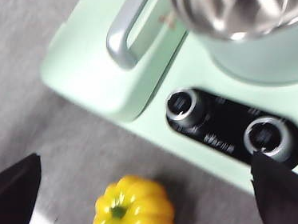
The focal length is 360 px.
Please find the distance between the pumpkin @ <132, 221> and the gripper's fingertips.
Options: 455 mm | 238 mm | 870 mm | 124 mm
238 mm
